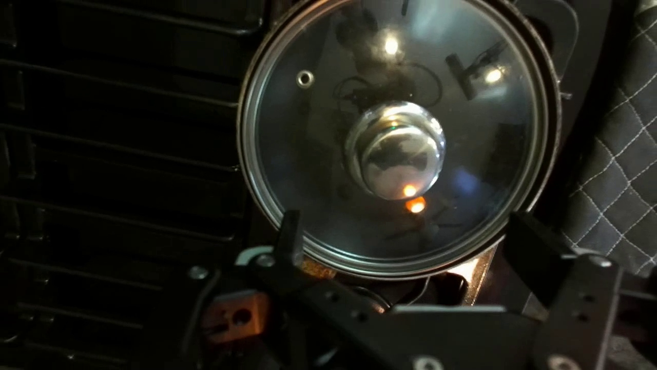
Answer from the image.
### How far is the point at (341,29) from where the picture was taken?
21.7 centimetres.

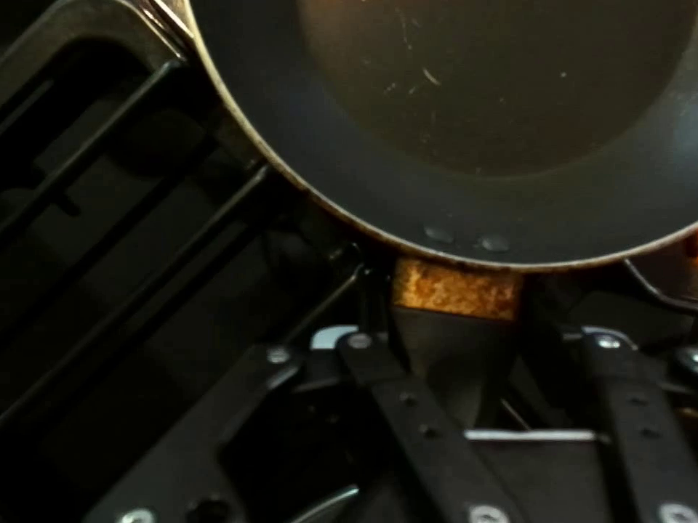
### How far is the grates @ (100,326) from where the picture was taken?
19.6 centimetres.

